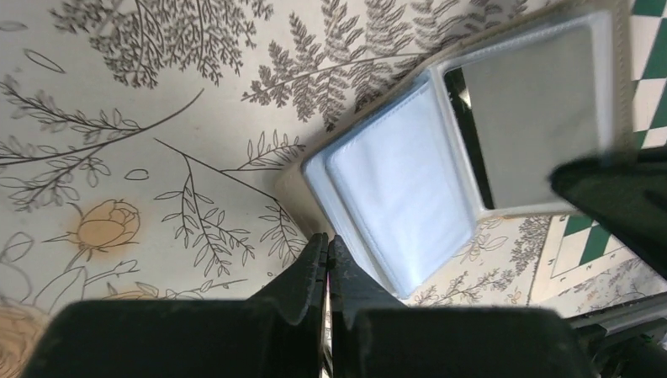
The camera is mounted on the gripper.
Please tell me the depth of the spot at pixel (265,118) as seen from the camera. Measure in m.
About 0.132m.
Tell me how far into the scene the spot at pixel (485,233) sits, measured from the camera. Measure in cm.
The depth is 22.2cm.
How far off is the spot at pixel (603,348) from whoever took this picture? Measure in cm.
38.5cm.
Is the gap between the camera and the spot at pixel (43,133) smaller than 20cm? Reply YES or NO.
YES
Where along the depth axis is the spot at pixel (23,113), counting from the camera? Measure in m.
About 0.099m from the camera.
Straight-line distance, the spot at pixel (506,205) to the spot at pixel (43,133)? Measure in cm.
Straight line: 19.6cm.
